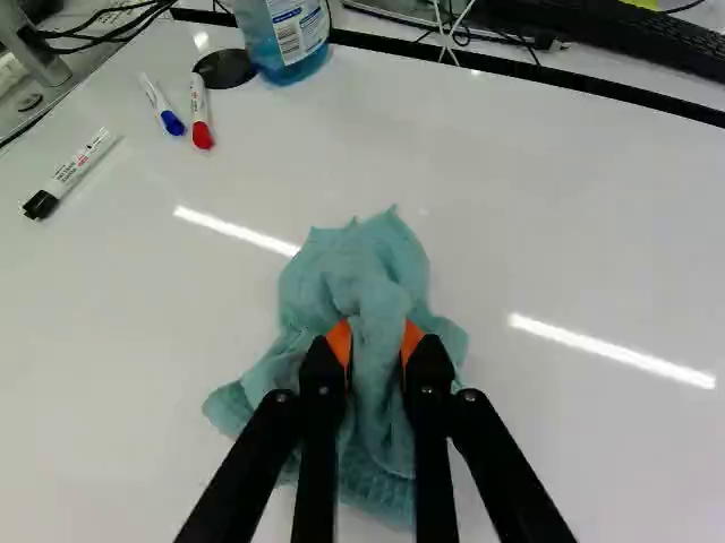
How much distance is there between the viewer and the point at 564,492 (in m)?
0.167

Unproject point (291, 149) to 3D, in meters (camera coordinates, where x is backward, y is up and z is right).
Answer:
(-0.292, 0.143, -0.088)

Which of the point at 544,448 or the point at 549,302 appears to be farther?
the point at 549,302

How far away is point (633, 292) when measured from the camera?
22.4 cm

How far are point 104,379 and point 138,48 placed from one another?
18.68 inches

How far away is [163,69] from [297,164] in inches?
10.65

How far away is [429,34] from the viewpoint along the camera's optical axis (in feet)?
1.217

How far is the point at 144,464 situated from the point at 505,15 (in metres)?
0.616

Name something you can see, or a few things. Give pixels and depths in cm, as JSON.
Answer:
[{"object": "white counter", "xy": [566, 249], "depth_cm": 24.1}, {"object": "green towel", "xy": [360, 269], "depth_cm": 15.1}, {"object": "red pen", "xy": [201, 115], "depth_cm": 29.8}, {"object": "black pen", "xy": [74, 174], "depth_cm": 27.1}, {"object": "blue spray bottle", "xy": [293, 36], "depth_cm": 29.9}]

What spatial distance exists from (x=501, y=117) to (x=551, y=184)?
0.348 ft

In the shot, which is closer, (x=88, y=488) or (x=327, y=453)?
(x=327, y=453)

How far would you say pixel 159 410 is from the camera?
0.188 m

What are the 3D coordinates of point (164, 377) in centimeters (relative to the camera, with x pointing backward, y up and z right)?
(-19.7, -7.0, -15.4)

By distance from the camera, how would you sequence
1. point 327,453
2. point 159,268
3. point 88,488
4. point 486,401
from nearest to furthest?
point 327,453 < point 486,401 < point 88,488 < point 159,268

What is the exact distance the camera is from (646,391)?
0.192 metres

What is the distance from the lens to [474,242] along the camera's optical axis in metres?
0.244

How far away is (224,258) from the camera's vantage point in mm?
238

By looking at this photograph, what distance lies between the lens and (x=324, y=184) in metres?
0.272
